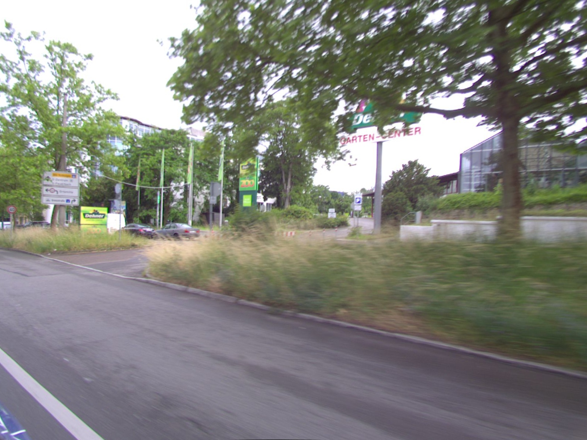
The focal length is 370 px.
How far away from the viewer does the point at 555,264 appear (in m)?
6.07

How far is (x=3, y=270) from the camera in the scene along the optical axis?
12851 millimetres

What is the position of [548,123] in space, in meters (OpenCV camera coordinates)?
(6.57, -2.43, 9.73)

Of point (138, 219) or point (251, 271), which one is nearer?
point (251, 271)

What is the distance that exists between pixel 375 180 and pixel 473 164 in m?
7.07

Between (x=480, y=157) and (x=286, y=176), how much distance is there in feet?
97.2

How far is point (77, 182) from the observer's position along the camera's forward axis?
22.9 metres

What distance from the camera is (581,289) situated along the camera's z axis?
5277 mm

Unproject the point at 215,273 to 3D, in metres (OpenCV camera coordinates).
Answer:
(-1.85, 1.24, 8.61)

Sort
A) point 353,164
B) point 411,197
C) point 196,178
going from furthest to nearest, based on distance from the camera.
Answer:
point 196,178, point 411,197, point 353,164

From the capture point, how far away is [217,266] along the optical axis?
8.78 meters

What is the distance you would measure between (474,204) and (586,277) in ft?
62.8

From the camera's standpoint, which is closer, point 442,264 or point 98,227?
point 442,264

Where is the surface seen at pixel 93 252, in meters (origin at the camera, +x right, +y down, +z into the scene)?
(-10.88, 1.70, 19.43)

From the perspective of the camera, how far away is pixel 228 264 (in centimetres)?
765

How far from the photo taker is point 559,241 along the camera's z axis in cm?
713

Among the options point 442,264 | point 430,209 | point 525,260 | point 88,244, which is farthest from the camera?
point 430,209

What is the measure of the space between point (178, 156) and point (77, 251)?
31163 mm

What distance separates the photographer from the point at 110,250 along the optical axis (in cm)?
1976

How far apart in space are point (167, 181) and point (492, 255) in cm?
4152

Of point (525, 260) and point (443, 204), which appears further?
point (443, 204)

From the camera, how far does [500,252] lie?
284 inches

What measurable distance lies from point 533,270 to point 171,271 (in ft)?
25.5
